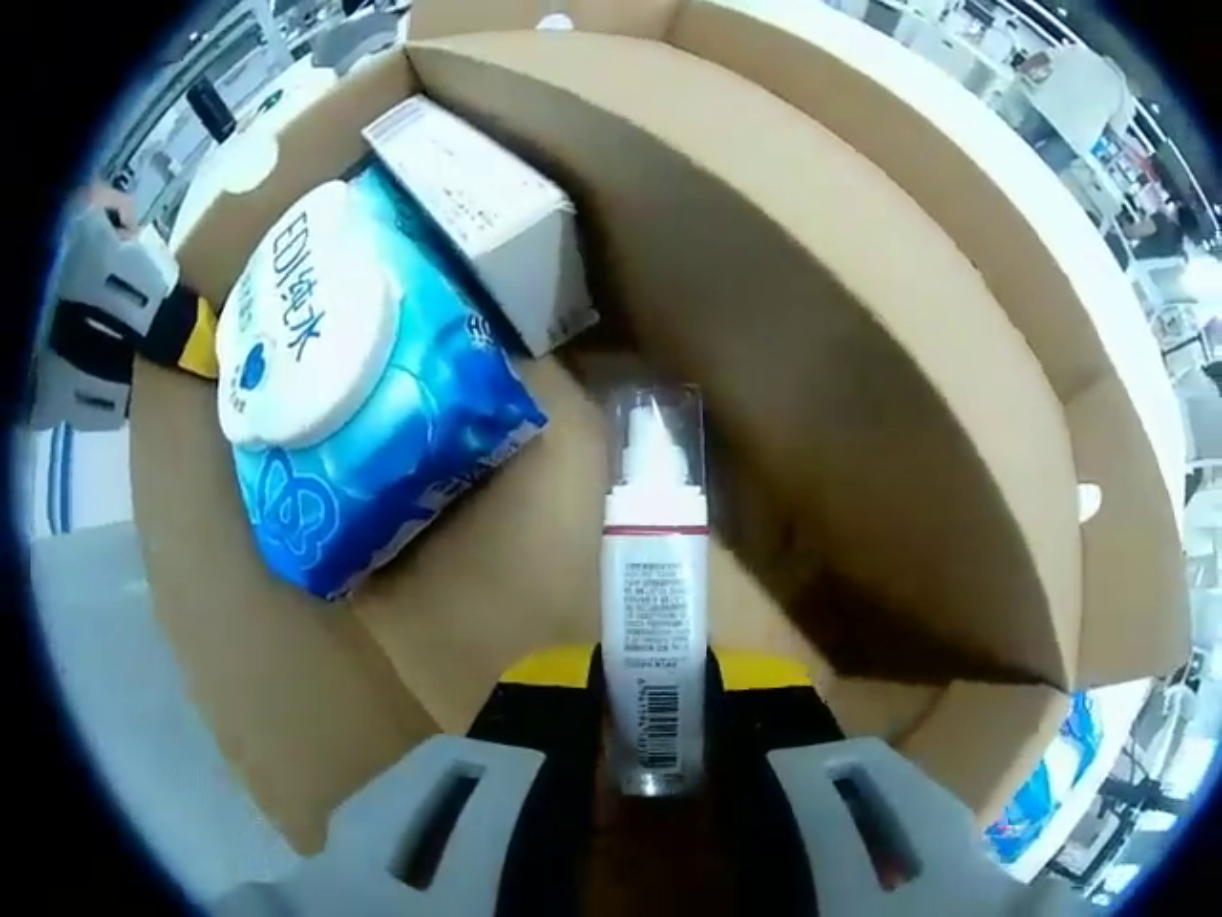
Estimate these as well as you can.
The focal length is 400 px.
Measured across, the white spray bottle at <653, 574> comes to 28mm.
The distance from the open cardboard shoe box at <917, 383> to the white spray bottle at <653, 574> is 73mm.
Comparing the open cardboard shoe box at <917, 383> and the white carton at <487, 201>, the more distant object is the white carton.
